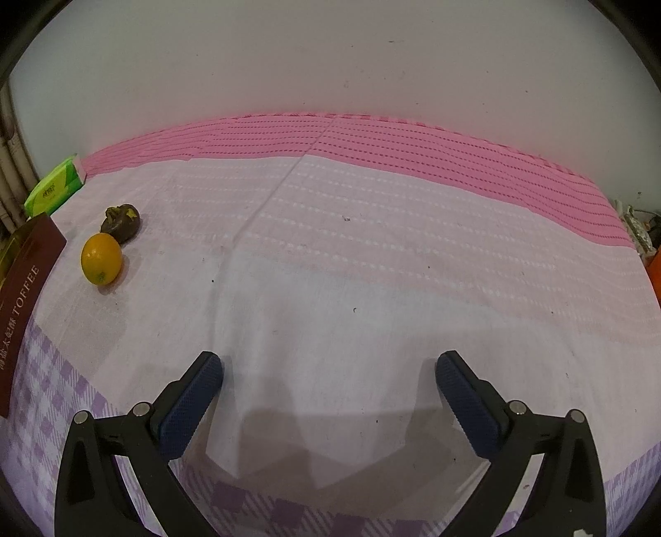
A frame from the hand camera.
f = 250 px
Query: Work out how far the spot at (286, 113) is from the camera's viewpoint.
(1) 68.0 centimeters (2) 31.6 centimeters
Result: 2
Query: Which has the larger distance to the camera, the spot at (540, 285) or the spot at (311, 109)?
(1) the spot at (540, 285) (2) the spot at (311, 109)
Result: 2
Query: Please determine how far apart the spot at (311, 109) and the spot at (222, 129) are.
(1) 2.8 centimeters (2) 13.4 centimeters (3) 6.1 centimeters (4) 1.3 centimeters
Result: 2
Query: How far back from the lens is the spot at (487, 345)?
(1) 20.0 centimeters (2) 11.6 centimeters (3) 3.9 centimeters (4) 6.7 centimeters
Result: 2
